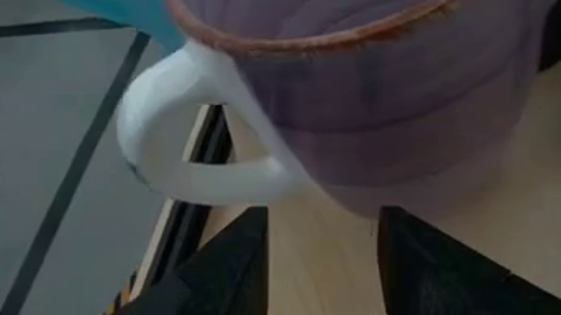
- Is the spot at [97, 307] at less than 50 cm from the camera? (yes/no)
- No.
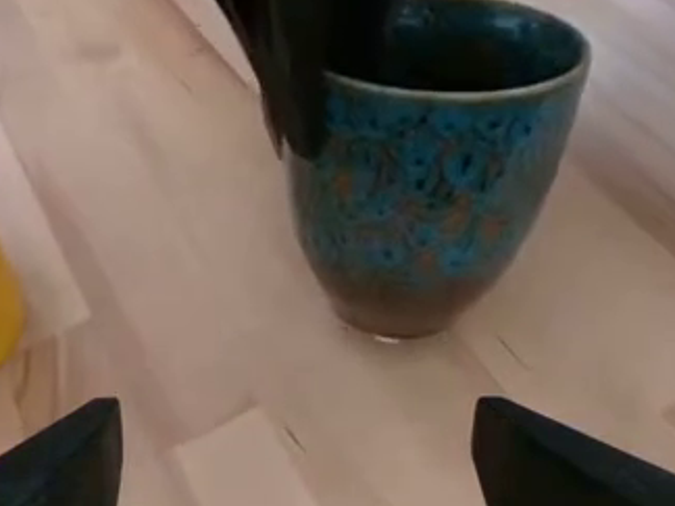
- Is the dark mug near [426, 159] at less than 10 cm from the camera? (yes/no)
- No.
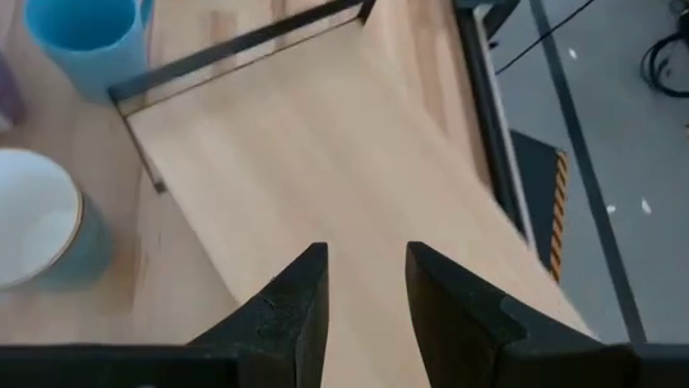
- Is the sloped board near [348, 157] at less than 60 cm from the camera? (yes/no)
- Yes.
